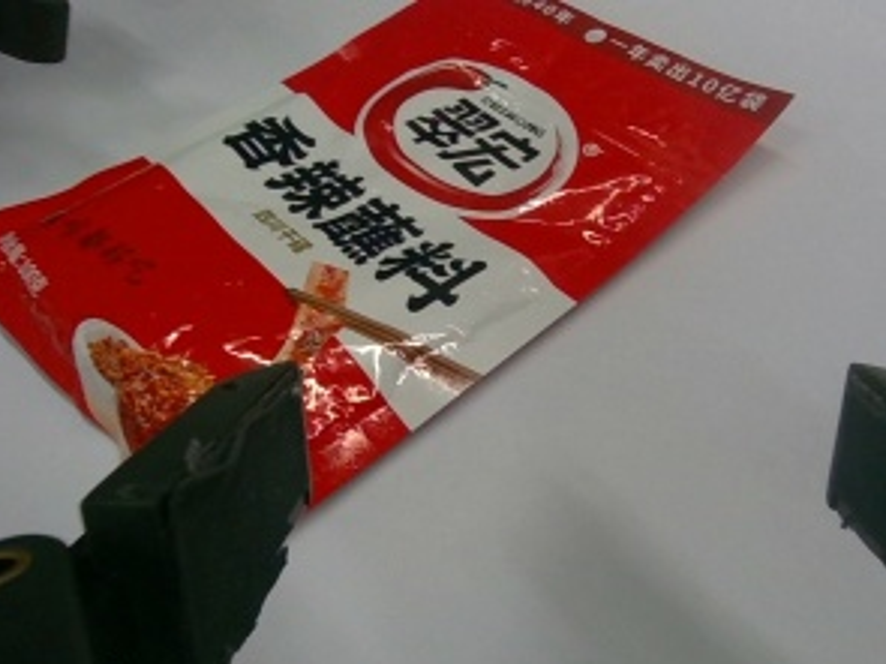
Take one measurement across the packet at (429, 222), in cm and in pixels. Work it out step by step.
Actual span ≈ 22.4 cm
Endpoints: (67, 392), (736, 80)
Apparent span = √((736 − 67)² + (392 − 80)²) = 738 px
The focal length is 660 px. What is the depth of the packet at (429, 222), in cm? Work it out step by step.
Distance = focal length × actual span ÷ apparent span = 660 × 22.4 ÷ 738 = 20.0 cm
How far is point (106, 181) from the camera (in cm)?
21.5
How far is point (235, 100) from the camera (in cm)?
25.3
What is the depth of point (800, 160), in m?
0.218
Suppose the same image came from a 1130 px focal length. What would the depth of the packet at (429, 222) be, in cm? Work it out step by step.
Distance = focal length × actual span ÷ apparent span = 1130 × 22.4 ÷ 738 = 34.3 cm
